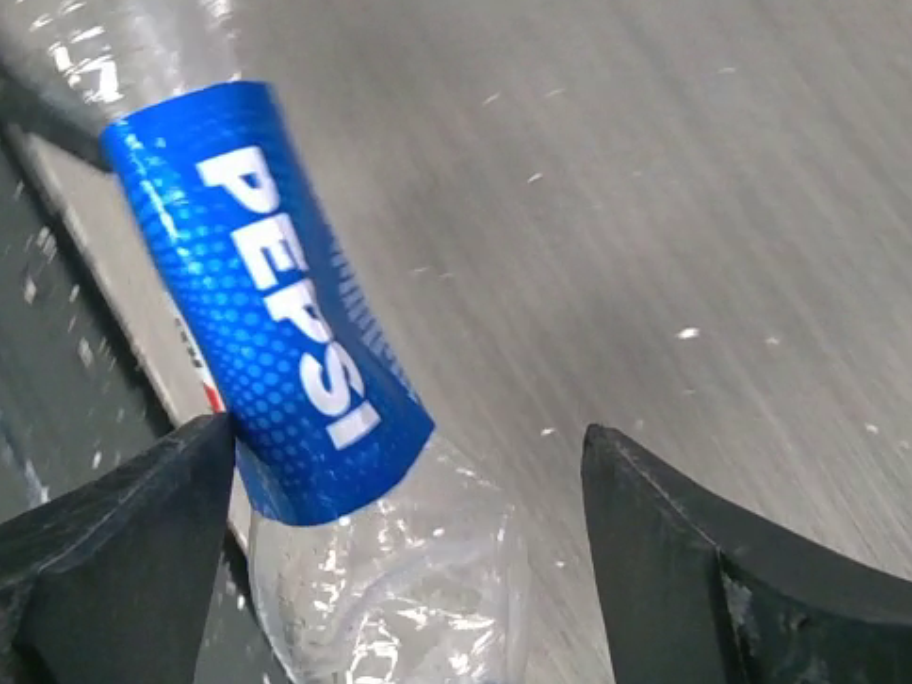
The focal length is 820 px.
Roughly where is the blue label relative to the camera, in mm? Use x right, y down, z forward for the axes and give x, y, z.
-15, 13, 141
